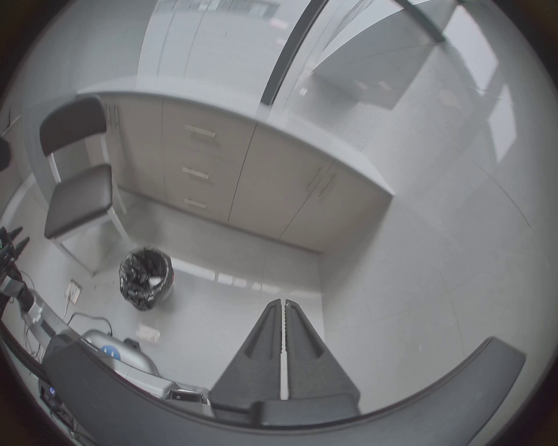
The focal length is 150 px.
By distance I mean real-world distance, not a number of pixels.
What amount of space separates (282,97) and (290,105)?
0.242 feet

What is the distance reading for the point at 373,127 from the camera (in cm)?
86.9

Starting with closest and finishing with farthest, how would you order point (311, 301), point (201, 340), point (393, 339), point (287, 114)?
point (393, 339) → point (201, 340) → point (287, 114) → point (311, 301)

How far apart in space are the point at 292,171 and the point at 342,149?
0.362 m

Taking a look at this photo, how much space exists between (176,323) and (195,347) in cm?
15.9

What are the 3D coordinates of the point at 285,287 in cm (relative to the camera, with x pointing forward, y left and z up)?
(99.5, -4.6, -44.5)

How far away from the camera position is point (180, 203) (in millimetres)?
890

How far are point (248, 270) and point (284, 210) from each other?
464mm

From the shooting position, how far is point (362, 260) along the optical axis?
0.820m

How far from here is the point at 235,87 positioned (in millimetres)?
754

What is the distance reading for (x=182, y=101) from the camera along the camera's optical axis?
17.57 inches

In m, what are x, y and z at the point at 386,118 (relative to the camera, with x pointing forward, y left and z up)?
(0.801, -0.776, 0.755)

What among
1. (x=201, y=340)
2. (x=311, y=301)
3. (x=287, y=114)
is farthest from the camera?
(x=311, y=301)

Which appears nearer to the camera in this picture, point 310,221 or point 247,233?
point 310,221

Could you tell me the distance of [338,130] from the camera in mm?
927

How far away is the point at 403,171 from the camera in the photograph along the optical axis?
2.202 ft

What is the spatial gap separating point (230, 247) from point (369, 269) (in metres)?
0.896

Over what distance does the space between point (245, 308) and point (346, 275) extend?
0.660 m

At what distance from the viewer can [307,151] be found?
1.982 feet

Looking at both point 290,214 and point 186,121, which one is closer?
point 186,121

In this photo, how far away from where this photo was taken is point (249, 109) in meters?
0.574

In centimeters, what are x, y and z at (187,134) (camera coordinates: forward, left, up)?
(55.9, 41.8, 40.5)
